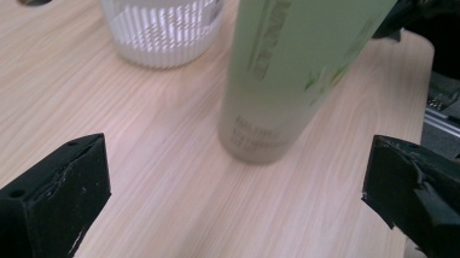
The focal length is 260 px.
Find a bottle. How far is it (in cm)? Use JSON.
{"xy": [293, 75], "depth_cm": 15.2}
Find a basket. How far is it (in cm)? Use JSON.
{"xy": [158, 21], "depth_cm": 24.6}
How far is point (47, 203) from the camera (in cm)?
6.2
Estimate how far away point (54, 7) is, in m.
0.36
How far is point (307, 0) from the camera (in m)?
0.11
